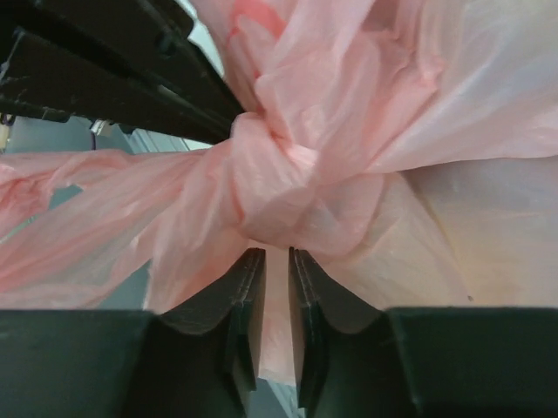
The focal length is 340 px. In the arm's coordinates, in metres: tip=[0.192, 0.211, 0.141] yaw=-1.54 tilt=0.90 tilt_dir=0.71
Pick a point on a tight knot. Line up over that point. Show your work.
Tight knot: pixel (279, 186)
Where the gripper would land: (274, 249)
Gap right in the image ≈ 0.012 m
Gap up in the image ≈ 0.031 m
Image right, in the arm's axes = (cos(yaw), sin(yaw)) = (cos(-1.54), sin(-1.54)) = (0.031, -1.000)
Image up, in the arm's axes = (-sin(yaw), cos(yaw)) = (1.000, 0.031)
Move = gap right * image right + gap up * image up = 0.012 * (0.031, -1.000) + 0.031 * (1.000, 0.031) = (0.031, -0.011) m
Goal = tip + move = (0.192, 0.211) + (0.031, -0.011) = (0.223, 0.200) m
Distance to move = sqrt(0.031^2 + (-0.011)^2) = 0.033 m
Already lined up (within 0.02 m)? 0.033 >= 0.02, so no
